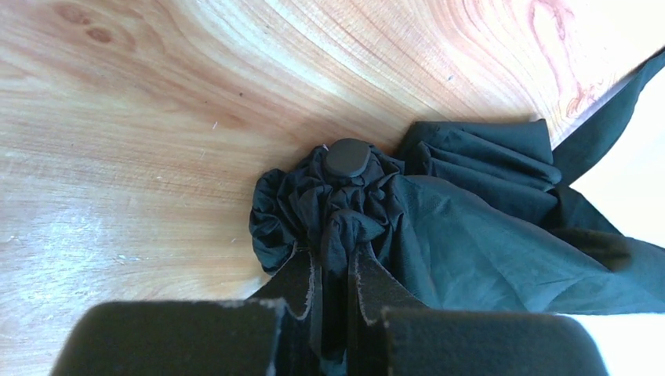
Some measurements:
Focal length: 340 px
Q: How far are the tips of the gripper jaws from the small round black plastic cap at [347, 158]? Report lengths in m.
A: 0.039 m
